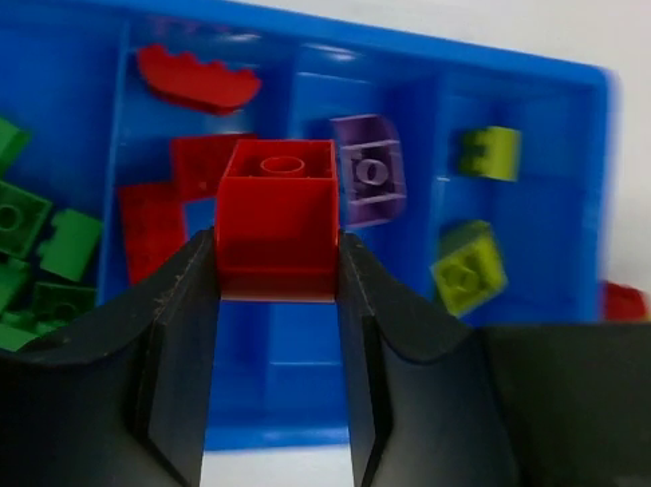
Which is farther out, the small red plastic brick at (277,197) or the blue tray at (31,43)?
the blue tray
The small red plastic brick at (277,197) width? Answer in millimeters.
32 mm
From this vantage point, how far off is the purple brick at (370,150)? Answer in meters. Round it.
0.29 m
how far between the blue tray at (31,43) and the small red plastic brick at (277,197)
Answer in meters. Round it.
0.21 m
